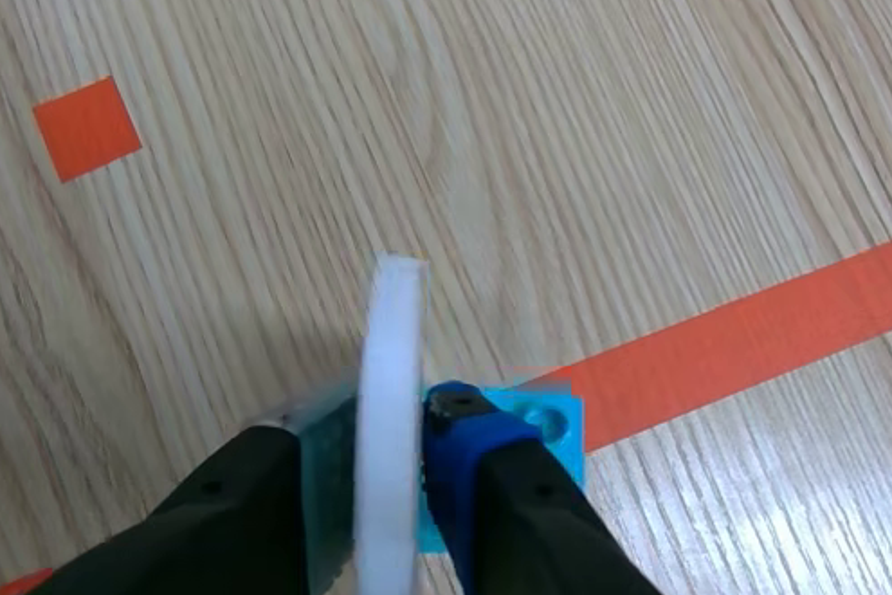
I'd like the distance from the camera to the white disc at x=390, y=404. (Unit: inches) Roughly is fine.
4 in
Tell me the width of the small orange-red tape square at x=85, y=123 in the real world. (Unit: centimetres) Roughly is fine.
2 cm
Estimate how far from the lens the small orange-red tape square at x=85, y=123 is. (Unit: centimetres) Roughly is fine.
18 cm
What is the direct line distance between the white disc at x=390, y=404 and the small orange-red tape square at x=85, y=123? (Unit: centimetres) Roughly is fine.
14 cm
